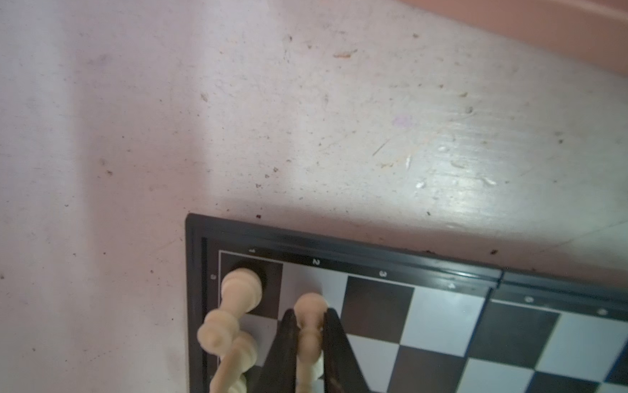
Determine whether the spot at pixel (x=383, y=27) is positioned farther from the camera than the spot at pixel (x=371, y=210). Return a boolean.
false
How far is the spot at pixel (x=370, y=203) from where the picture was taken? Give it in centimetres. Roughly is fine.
about 11cm
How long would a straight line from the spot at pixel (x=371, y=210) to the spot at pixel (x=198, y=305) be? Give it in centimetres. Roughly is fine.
about 9cm
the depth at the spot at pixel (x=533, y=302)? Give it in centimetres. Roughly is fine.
about 10cm
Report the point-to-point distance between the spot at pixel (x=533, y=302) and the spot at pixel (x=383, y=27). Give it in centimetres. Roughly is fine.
about 12cm
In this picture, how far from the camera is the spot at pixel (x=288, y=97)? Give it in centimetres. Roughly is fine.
about 10cm
